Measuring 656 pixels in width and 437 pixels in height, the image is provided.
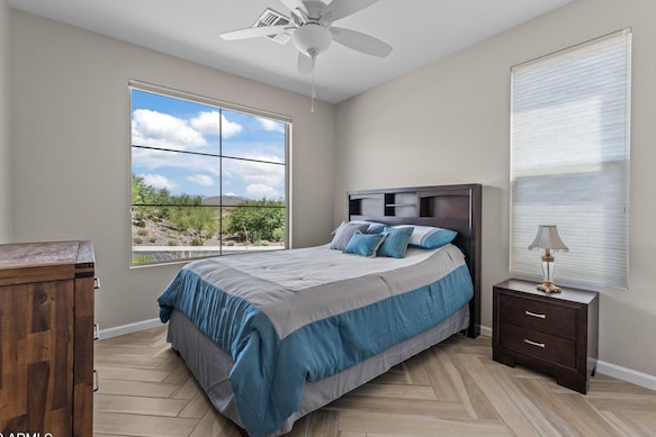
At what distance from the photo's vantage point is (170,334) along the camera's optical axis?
2669mm

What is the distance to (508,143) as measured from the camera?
2893mm

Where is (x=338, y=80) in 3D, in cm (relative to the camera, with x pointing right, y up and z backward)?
(13, 174, -395)

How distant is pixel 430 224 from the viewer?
3.36 metres

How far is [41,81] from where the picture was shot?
107 inches

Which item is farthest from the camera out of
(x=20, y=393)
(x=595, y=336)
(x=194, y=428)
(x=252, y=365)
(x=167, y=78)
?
(x=167, y=78)

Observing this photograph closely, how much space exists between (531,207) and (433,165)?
1090 millimetres

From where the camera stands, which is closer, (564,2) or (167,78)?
(564,2)

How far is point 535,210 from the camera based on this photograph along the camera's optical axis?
273 cm

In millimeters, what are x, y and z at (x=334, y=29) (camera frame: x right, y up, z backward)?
(47, 1265, -2101)

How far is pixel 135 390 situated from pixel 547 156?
12.0 ft

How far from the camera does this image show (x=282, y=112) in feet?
13.9

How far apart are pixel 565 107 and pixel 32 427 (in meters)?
3.67

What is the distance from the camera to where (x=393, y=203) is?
12.9 ft

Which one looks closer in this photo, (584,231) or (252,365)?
(252,365)

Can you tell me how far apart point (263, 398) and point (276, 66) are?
335cm

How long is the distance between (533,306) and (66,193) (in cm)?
400

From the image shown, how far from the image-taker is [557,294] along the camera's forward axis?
7.43ft

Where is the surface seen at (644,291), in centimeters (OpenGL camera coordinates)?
(221, -51, -215)

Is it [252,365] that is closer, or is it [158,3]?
[252,365]

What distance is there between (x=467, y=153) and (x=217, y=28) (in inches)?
105

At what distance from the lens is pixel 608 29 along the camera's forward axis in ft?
7.54

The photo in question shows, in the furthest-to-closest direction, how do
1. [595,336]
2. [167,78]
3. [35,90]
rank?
1. [167,78]
2. [35,90]
3. [595,336]
